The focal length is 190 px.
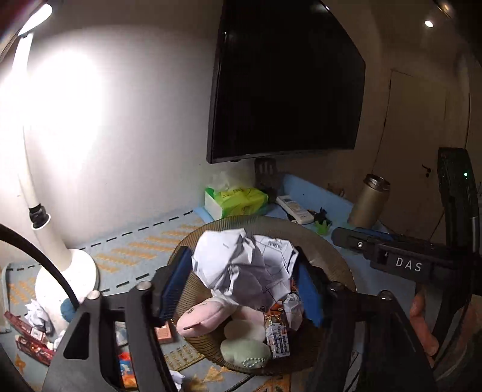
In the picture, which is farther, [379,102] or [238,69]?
[379,102]

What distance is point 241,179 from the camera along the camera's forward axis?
470 mm

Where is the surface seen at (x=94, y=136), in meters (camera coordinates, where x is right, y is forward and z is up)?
(-0.256, 0.239, 0.116)

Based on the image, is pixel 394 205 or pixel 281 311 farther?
pixel 394 205

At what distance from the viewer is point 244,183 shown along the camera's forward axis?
47.8cm

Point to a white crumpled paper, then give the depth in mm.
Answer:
(241, 265), 94 mm

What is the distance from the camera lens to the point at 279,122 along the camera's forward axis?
38.3cm

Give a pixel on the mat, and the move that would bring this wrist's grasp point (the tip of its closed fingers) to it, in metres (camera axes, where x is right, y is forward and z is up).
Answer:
[136,250], offset (-0.204, 0.187, -0.063)

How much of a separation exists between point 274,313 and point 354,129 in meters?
0.965

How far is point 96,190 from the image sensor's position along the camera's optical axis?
11.16 inches

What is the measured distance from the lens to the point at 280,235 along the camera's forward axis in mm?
337

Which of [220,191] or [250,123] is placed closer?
[250,123]

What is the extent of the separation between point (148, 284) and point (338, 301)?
83mm

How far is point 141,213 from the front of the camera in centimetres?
37.7

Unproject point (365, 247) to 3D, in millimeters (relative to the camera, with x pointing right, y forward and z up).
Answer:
(110, 131, -40)

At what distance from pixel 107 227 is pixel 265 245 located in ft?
1.227

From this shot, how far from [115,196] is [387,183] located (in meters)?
0.572

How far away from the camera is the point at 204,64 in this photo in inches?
12.10

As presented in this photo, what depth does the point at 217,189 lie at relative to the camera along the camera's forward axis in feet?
1.402
